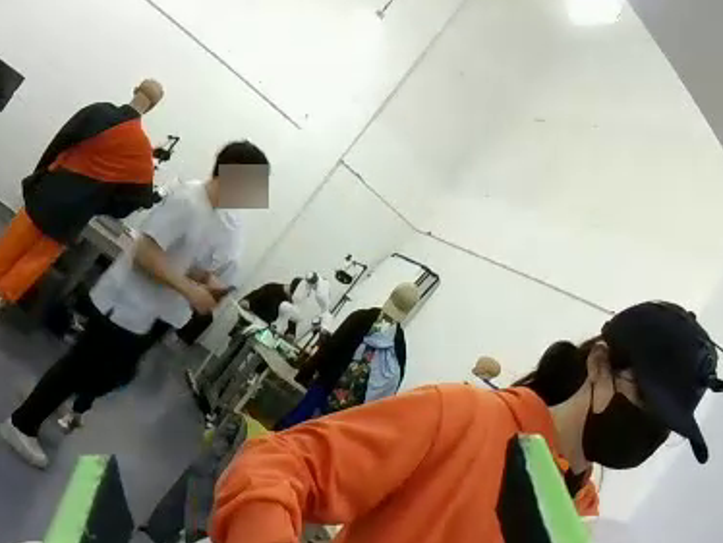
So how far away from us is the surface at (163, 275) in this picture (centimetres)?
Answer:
~320.0 cm.
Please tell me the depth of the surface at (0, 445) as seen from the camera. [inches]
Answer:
~114.4 in.
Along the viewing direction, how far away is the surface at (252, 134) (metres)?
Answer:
~6.626 m.
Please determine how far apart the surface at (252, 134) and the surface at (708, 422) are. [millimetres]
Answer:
~5359 mm.
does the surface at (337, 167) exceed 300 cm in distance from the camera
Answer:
Yes.
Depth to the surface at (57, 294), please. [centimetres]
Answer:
~472.8 cm.
